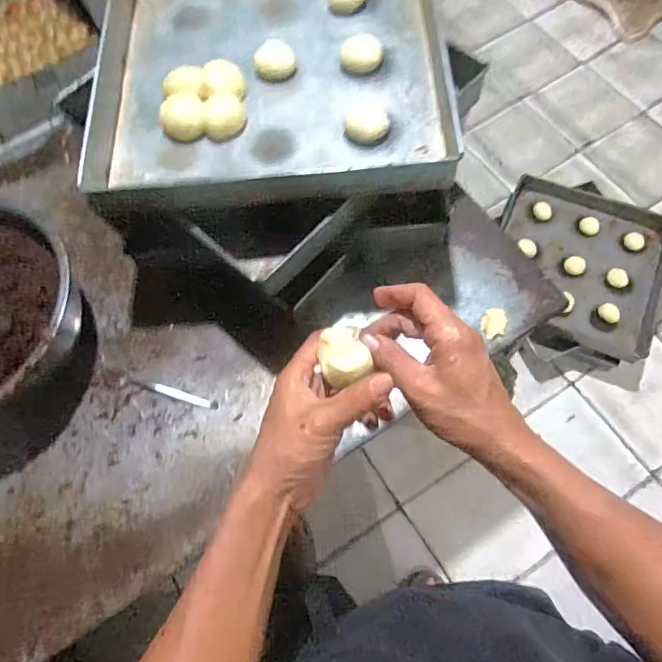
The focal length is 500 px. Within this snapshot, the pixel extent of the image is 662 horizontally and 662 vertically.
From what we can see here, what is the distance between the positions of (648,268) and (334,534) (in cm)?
112.5

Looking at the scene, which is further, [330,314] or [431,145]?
[330,314]

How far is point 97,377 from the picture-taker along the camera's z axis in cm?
74.0

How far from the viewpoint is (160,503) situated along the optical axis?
668 mm

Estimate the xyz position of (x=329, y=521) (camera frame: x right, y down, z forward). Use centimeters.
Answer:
(-0.4, 49.3, 130.3)

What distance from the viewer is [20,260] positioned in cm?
70.0

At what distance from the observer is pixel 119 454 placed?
2.291ft

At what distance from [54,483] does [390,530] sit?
879 millimetres

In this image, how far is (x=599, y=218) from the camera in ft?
4.797

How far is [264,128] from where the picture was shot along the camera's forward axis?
0.675m

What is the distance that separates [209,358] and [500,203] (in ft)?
4.010

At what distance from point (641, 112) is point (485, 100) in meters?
0.566

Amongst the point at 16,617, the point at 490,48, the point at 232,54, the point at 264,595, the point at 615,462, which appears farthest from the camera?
the point at 490,48

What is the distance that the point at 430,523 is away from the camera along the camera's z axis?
4.275 feet

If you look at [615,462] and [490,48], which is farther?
[490,48]

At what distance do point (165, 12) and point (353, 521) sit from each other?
1.165 metres

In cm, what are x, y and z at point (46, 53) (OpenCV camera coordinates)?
(-100.2, -97.9, 177.3)

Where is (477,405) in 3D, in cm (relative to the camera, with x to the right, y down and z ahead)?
(10.3, 5.2, 35.3)

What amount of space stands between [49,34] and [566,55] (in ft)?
6.210

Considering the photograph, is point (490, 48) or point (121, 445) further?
point (490, 48)

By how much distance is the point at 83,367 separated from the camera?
74.2 cm

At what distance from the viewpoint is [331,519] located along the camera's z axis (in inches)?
51.39

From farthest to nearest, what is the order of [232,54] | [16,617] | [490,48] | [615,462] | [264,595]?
[490,48] > [615,462] > [232,54] > [16,617] > [264,595]
